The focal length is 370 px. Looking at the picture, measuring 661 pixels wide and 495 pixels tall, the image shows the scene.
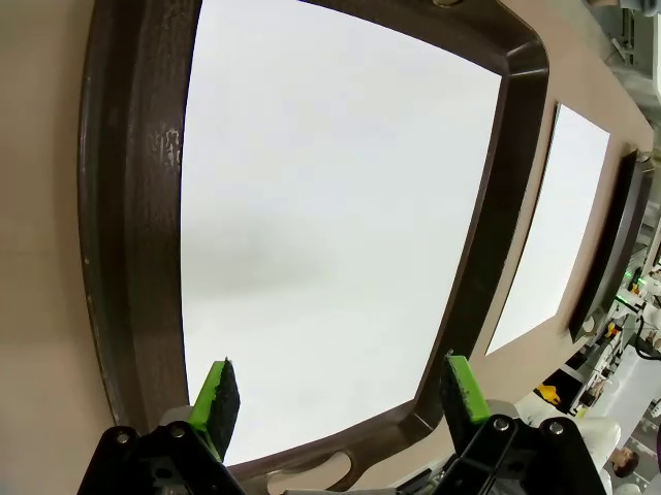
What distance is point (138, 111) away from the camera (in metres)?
0.130

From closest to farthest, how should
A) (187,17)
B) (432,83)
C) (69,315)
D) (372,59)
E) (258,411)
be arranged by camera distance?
(187,17), (69,315), (372,59), (432,83), (258,411)

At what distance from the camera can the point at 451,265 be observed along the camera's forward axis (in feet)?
0.935

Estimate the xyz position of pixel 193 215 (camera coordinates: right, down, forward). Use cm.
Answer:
(-6.1, -1.6, 15.9)

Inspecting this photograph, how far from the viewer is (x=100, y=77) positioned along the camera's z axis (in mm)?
110

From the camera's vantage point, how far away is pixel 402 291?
26.2 centimetres

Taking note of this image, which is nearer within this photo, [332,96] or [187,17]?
[187,17]

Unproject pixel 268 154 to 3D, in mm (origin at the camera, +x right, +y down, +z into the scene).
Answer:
(-29, -45, 168)

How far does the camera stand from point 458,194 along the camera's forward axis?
256 millimetres

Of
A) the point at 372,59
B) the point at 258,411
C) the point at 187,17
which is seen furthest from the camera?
the point at 258,411

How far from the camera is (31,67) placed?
0.100m

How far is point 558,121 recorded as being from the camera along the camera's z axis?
314 millimetres

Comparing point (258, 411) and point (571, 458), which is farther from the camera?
point (258, 411)

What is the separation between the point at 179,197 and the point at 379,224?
119 mm

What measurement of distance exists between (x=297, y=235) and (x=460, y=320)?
189mm

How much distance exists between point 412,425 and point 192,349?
0.862ft

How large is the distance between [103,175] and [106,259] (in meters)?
0.037

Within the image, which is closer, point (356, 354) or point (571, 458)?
point (571, 458)

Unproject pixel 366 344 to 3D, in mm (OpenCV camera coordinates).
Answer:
(26, 69, 264)

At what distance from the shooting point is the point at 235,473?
9.69 inches

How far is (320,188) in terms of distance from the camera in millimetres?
191

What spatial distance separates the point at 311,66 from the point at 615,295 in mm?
935

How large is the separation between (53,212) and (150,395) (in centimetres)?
11.2
